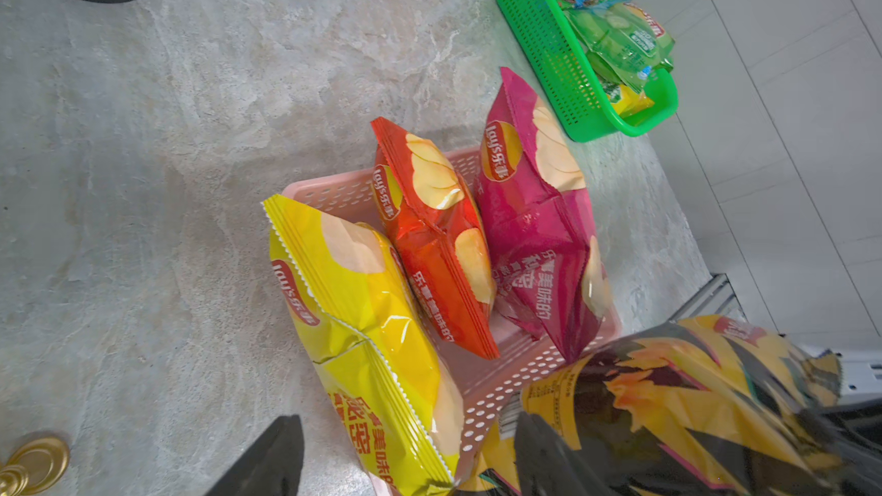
Which border of the frame, right or left, lies nearest the gold peg?

Left.

Suppose the arm on whichever side of the frame is closer handles the gold peg. Is that the left-side arm?

Yes.

